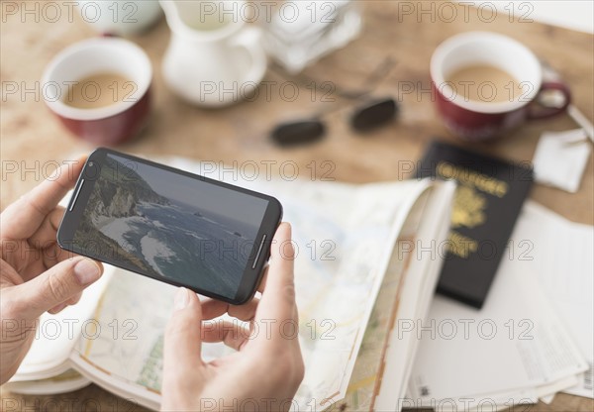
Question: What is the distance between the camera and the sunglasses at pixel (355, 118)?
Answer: Approx. 78.1cm.

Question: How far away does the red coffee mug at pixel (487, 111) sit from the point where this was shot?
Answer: Approx. 73.1cm.

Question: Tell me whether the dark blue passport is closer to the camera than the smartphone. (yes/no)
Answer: No.

